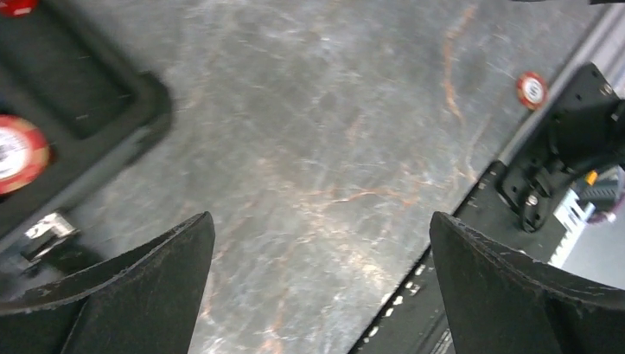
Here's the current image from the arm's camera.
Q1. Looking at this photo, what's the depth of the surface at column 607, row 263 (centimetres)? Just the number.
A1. 40

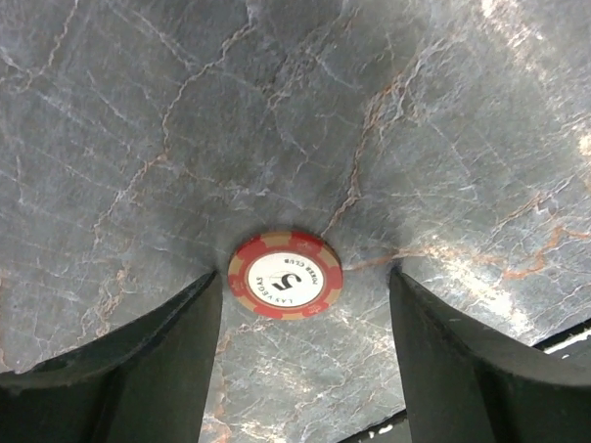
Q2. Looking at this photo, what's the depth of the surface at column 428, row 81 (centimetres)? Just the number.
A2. 11

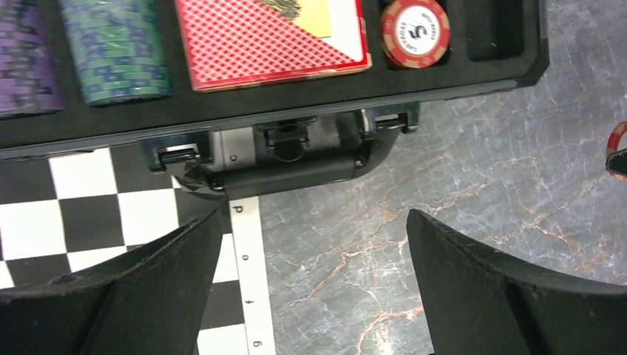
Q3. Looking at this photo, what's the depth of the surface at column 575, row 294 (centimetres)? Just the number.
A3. 5

